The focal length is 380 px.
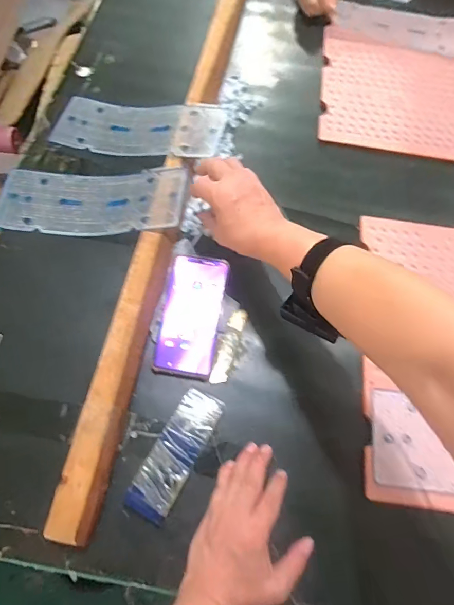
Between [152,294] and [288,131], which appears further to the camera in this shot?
[288,131]

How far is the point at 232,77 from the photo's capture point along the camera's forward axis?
2.215 feet

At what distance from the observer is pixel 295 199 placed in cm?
59.5

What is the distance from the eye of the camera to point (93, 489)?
38.3 centimetres

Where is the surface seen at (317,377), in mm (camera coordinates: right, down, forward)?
(140, 116, 592)

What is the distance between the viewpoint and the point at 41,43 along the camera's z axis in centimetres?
82.8

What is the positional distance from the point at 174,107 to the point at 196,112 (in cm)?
3.8

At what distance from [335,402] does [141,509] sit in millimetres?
321

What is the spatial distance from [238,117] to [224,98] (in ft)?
0.17

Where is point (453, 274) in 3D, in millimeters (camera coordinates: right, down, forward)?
(319, -39, 545)

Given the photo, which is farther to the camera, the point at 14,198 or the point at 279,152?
the point at 279,152

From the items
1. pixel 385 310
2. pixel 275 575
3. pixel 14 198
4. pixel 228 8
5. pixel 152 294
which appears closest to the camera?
pixel 385 310

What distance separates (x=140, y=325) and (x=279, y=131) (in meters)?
0.41

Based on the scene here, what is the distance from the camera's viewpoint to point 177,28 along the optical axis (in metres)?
0.77

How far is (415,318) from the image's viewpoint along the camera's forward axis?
0.907 feet

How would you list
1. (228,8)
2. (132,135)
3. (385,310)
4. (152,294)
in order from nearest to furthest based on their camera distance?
1. (385,310)
2. (152,294)
3. (132,135)
4. (228,8)

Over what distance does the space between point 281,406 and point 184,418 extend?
11.8 centimetres

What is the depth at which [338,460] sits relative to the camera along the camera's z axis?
1.832 ft

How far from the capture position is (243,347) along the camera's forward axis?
19.35 inches

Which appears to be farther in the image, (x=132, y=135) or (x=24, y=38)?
(x=24, y=38)

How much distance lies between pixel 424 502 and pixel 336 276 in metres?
0.29

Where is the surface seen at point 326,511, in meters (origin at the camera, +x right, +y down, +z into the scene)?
(0.112, 0.236, 0.430)

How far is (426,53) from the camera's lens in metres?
0.72
